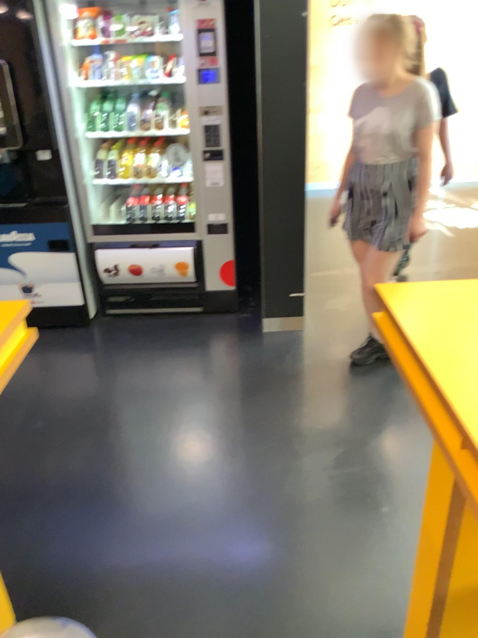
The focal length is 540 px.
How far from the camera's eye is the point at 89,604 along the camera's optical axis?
1660 mm

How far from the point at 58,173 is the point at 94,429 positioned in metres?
1.50

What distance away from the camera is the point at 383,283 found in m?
2.02

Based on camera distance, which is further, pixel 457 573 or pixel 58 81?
pixel 58 81

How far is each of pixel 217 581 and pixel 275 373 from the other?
1.24 meters

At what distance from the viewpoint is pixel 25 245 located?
122 inches

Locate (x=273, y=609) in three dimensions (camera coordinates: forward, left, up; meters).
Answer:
(1.63, -0.10, -0.87)

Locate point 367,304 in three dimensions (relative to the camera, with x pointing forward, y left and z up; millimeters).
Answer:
(2881, -690, 78)

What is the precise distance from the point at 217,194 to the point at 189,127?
400mm

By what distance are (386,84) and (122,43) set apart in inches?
59.6

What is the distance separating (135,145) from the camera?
3.31 metres

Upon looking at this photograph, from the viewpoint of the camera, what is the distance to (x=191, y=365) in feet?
9.53

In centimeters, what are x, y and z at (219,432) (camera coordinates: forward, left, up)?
(239, 9, -50)

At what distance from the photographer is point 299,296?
325cm

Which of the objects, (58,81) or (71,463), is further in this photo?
(58,81)

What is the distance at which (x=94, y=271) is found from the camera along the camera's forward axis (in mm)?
3304

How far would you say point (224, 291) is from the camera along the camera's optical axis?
11.4ft

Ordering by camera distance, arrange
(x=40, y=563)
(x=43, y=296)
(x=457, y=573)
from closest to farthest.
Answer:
(x=457, y=573) → (x=40, y=563) → (x=43, y=296)

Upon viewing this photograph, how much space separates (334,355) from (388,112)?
1.25 meters

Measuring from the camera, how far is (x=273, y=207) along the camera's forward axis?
2865 mm

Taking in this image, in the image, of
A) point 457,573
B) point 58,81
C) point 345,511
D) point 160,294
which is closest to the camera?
point 457,573

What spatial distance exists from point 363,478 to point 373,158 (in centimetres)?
137

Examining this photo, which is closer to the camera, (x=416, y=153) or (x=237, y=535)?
(x=237, y=535)
